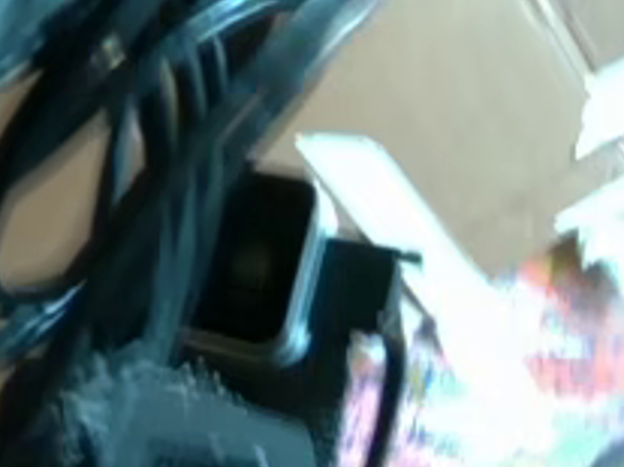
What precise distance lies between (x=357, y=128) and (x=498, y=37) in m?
0.128

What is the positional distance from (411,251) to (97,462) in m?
0.718

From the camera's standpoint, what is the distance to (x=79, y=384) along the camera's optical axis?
0.435 feet

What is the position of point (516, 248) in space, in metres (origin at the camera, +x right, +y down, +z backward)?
(0.158, 0.013, -0.855)

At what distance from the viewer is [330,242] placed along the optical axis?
22.9 centimetres

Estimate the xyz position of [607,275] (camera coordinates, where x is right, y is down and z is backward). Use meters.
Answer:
(0.232, 0.035, -0.879)

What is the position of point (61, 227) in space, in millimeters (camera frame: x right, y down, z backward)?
(-202, -5, -779)

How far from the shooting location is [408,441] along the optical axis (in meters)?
0.873

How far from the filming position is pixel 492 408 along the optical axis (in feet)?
2.895

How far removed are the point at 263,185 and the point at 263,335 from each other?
0.034m

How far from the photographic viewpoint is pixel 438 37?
0.814 m

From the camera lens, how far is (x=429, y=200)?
834 mm

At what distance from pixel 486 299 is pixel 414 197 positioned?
10.7cm

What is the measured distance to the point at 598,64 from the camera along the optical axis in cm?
84.3

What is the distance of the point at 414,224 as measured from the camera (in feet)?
2.738

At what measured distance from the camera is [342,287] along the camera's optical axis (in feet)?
0.748
